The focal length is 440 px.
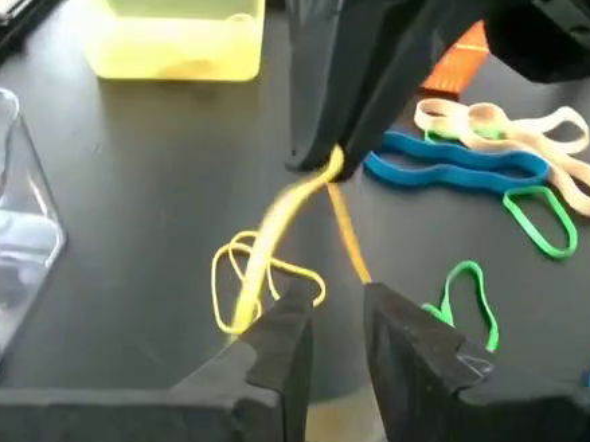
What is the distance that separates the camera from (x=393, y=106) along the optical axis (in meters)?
0.105

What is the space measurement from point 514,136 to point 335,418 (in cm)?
29.8

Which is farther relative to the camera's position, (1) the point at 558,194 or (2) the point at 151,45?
(2) the point at 151,45

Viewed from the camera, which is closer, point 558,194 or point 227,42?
point 558,194

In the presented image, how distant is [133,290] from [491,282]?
24.8 cm

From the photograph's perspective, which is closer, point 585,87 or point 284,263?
point 284,263

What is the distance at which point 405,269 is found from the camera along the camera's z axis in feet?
1.022

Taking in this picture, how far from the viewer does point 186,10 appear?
501 millimetres

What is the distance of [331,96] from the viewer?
100 mm

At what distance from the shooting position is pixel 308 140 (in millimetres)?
105

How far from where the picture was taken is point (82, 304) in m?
0.285

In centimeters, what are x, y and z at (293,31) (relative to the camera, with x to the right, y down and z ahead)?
(0.0, -5.0, 11.6)

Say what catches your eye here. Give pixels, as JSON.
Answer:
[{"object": "strand", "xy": [352, 247]}, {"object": "thin orange-yellow rubber band", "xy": [256, 274]}]

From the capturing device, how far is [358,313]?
0.288 metres

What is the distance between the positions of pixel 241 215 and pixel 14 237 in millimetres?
164

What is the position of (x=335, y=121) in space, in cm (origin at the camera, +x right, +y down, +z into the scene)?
(0.9, -2.3, 10.1)

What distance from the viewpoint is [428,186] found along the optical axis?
366 millimetres

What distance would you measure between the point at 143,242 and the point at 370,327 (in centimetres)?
25.9
